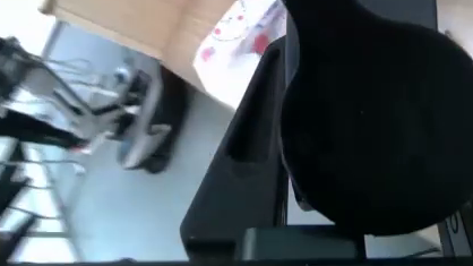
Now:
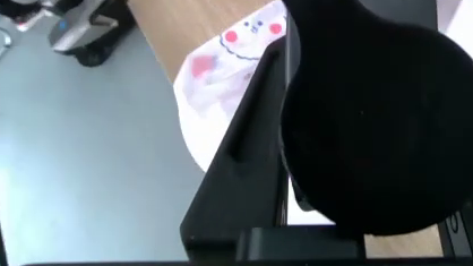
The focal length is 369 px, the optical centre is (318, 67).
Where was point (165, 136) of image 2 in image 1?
hidden
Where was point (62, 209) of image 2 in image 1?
out of view
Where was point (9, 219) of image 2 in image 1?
out of view
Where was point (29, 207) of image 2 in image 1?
out of view
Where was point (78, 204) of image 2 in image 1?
out of view
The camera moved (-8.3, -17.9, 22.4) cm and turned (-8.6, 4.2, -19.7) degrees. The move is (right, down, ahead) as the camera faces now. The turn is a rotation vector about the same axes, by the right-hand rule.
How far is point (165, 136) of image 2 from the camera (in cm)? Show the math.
Match in image 1: hidden, so can't triangulate
Estimated depth ≈ 149.3 cm
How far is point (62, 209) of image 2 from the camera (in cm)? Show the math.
Match in image 1: out of view, so can't triangulate
Estimated depth ≈ 156.6 cm
